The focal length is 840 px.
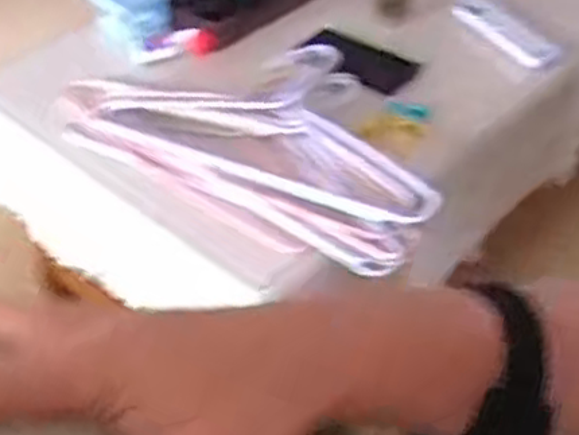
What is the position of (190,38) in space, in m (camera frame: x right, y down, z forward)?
(-0.126, -0.226, 1.072)

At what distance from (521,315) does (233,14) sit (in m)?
0.863

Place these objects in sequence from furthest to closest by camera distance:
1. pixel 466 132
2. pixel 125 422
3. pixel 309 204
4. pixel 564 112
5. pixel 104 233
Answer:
1. pixel 564 112
2. pixel 466 132
3. pixel 104 233
4. pixel 309 204
5. pixel 125 422

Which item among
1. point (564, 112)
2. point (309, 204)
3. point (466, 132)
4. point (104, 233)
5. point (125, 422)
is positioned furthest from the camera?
point (564, 112)

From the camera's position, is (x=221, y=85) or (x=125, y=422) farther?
(x=221, y=85)

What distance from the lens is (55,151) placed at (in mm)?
974

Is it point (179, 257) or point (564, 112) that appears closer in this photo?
point (179, 257)

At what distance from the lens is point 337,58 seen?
38.60 inches

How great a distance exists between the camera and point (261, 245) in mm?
838

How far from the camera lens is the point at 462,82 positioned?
3.444 ft

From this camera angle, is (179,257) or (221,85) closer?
(179,257)

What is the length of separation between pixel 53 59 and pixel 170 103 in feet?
0.661

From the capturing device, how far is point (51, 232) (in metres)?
1.046

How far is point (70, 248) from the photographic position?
3.409 ft

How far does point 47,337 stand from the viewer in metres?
0.317

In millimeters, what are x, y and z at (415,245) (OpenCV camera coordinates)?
(119, 27, 807)

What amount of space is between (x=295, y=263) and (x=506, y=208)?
0.546 m

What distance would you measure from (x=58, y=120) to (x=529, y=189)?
27.04 inches

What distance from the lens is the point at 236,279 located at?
84.6 centimetres

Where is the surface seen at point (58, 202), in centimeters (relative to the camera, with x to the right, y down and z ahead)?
(-28.0, -1.8, 100.6)

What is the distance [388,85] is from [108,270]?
17.09 inches

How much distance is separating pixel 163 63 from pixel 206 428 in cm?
83.4

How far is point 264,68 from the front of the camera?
1044 millimetres
